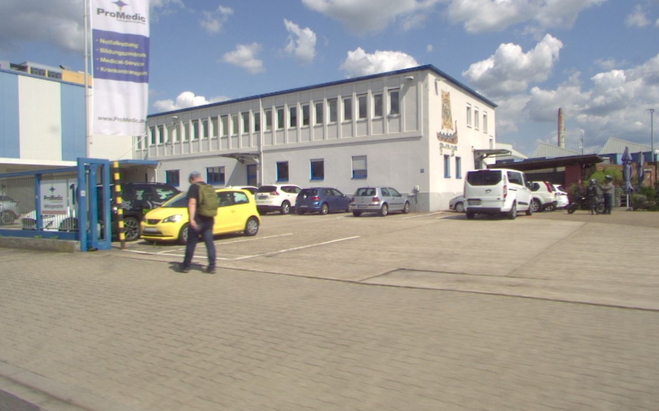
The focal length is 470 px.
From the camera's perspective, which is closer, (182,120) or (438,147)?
(438,147)

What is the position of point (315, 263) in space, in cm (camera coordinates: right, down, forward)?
(-26, 106, 895)

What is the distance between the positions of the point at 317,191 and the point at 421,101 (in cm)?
751

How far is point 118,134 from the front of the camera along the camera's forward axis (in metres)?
12.6

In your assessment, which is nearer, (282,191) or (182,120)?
(282,191)

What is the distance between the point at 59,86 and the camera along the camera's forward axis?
37.9 m

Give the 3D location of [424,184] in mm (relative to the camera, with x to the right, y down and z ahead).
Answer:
(5254, -1138, 25629)

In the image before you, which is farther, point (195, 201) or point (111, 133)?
point (111, 133)

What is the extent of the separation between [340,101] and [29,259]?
21018mm

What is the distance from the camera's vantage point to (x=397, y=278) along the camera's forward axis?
7.18 m

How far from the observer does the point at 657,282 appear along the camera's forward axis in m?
6.56

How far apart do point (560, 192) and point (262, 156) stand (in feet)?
63.0

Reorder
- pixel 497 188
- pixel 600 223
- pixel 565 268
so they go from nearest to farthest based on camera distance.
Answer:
1. pixel 565 268
2. pixel 600 223
3. pixel 497 188

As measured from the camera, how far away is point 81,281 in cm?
779

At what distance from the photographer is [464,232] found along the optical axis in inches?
558

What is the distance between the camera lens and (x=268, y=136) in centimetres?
3207

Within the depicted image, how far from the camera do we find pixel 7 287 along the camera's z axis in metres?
7.62

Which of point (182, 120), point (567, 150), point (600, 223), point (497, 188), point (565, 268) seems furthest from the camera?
point (567, 150)

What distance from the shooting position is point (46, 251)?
11479mm

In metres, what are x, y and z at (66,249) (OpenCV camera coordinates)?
(-6.18, 0.99, 11.13)

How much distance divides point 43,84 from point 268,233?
31.4m

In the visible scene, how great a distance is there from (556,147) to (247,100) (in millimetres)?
50530

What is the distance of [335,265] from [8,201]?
1068 centimetres
